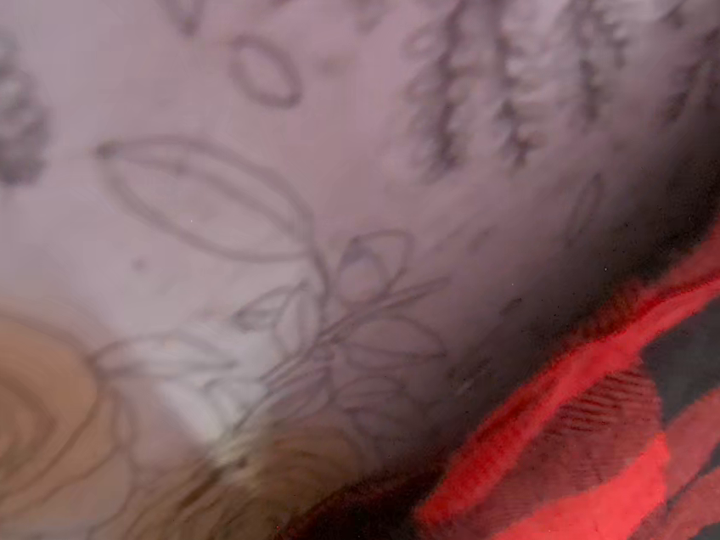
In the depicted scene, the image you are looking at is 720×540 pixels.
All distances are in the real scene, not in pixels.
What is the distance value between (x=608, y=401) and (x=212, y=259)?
0.057 metres

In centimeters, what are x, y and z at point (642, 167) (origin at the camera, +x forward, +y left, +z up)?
(7.4, -3.7, 1.2)

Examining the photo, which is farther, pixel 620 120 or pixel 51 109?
pixel 620 120

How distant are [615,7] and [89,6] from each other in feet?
0.159

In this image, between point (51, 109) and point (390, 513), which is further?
point (390, 513)

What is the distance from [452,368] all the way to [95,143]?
0.179 ft

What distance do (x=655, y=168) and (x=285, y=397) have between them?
5.6 centimetres

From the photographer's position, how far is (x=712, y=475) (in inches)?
4.46

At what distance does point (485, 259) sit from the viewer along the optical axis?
0.070 meters

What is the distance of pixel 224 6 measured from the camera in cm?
4.1

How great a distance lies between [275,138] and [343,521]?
62 millimetres

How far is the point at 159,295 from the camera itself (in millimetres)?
52

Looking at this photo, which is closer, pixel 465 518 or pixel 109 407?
pixel 109 407

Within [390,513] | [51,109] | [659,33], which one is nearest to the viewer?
[51,109]

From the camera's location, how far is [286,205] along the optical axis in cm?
5.3

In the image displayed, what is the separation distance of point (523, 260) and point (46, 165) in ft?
0.179

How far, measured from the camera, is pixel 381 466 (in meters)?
0.086

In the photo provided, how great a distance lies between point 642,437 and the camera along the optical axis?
84 millimetres

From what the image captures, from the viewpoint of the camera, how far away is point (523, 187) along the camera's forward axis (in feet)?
0.216

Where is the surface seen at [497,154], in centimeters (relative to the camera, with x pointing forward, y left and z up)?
(6.1, -1.5, 1.1)

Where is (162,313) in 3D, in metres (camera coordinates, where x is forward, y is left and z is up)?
(0.053, 0.018, -0.004)

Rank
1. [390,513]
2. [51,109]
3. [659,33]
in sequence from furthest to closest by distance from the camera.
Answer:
[390,513] → [659,33] → [51,109]

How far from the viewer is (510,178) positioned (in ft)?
0.211
